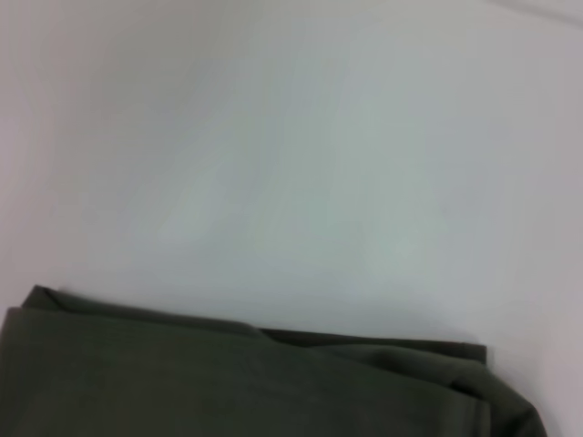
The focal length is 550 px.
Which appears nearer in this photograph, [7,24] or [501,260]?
[501,260]

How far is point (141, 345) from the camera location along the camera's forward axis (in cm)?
29.2

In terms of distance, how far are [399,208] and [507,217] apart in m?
0.058

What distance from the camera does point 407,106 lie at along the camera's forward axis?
0.331 metres

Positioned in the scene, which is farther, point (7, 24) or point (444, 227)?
point (7, 24)

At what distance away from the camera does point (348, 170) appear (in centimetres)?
32.0

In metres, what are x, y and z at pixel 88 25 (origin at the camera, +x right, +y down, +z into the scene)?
(-0.139, -0.130, 0.371)

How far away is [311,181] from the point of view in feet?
1.049

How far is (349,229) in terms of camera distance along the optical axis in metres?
0.308

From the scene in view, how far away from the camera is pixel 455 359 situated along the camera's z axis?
275 mm

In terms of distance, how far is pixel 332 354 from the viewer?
0.923 feet

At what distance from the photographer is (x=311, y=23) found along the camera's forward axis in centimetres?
35.8

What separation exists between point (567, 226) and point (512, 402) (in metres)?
0.099

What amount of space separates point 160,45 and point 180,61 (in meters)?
0.019

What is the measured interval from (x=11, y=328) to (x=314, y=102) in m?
0.214

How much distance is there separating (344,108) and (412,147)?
0.047 metres

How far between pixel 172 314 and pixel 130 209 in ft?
0.226

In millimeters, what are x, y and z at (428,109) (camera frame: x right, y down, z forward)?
(78, -66, 329)

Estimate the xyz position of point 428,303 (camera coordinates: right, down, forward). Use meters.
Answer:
(0.069, 0.043, 0.289)

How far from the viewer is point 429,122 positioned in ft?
1.069

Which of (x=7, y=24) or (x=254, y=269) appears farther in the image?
(x=7, y=24)
